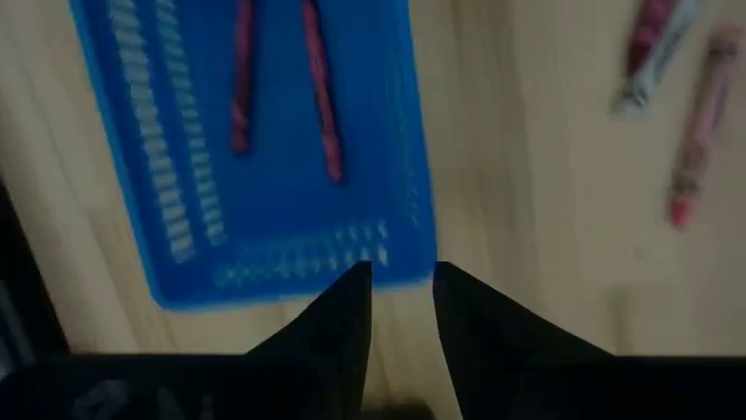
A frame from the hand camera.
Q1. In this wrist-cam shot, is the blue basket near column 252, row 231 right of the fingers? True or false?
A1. False

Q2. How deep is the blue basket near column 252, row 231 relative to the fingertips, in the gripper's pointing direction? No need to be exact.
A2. That'd be 8 centimetres.

